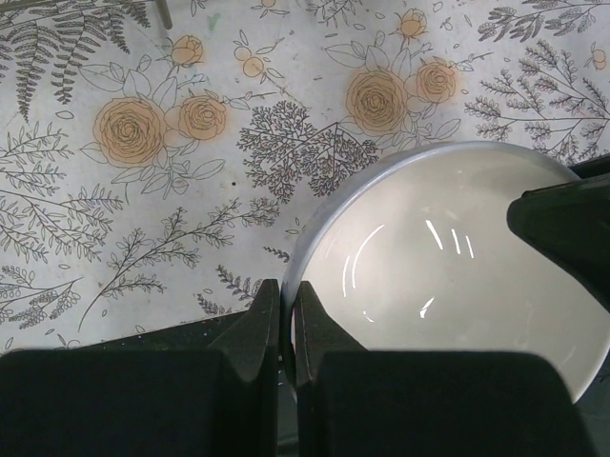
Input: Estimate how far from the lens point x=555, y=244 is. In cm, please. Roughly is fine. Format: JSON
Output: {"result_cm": 14}
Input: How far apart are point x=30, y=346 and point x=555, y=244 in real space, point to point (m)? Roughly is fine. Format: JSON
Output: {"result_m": 0.25}
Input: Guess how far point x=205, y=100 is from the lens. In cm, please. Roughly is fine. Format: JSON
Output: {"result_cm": 24}
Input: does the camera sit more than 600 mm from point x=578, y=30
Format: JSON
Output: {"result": false}
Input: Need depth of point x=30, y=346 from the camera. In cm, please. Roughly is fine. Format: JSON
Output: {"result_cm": 22}
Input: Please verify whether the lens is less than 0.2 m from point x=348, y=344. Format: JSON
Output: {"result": true}
